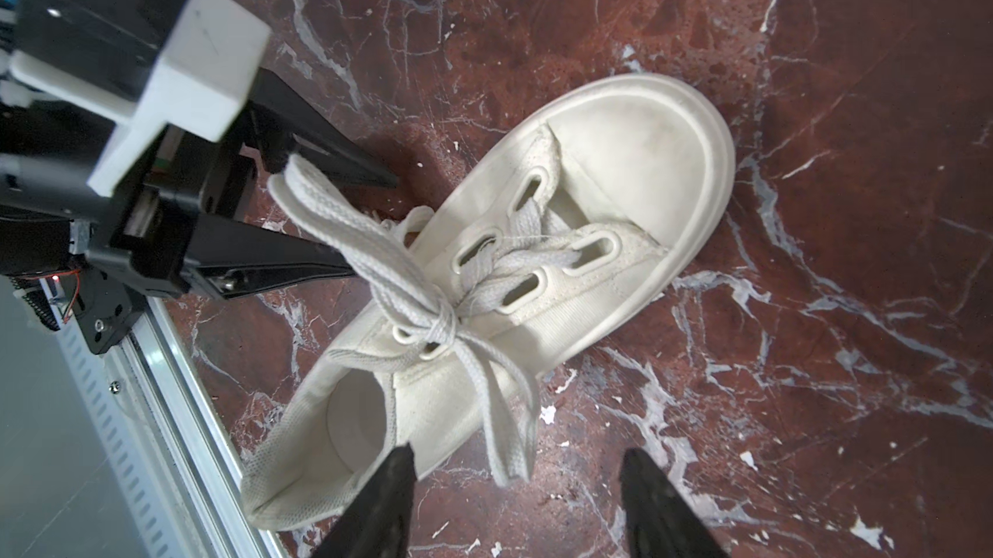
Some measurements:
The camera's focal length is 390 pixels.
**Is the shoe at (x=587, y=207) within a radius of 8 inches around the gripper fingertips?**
yes

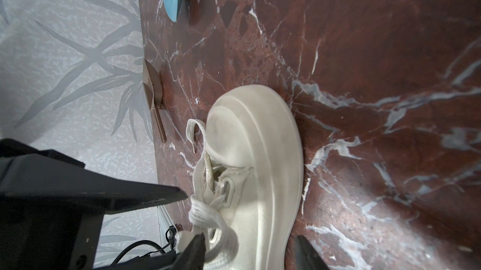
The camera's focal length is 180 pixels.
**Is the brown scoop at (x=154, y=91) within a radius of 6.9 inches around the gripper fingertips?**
no

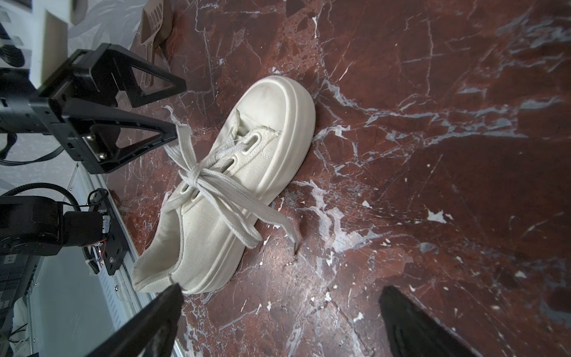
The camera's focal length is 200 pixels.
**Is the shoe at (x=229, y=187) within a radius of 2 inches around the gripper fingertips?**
no

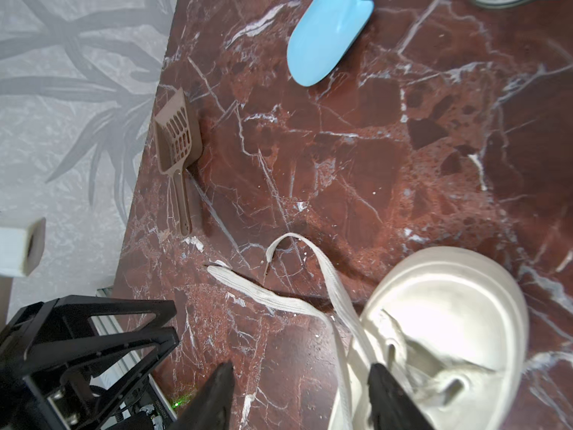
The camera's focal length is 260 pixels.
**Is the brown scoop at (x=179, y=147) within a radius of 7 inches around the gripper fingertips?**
no

